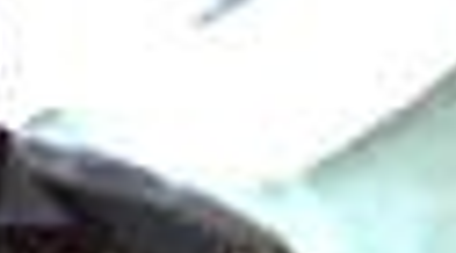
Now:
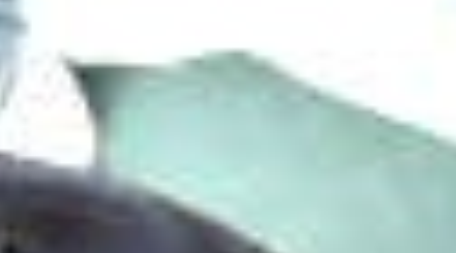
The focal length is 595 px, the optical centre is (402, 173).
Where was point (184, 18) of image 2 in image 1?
[28, 92]
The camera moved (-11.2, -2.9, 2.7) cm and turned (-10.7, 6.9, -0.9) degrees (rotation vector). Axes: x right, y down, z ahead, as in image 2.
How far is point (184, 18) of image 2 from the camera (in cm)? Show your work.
Same point in image 1: (28, 92)
Lens distortion: too large to triangulate
Estimated depth ≈ 14.8 cm
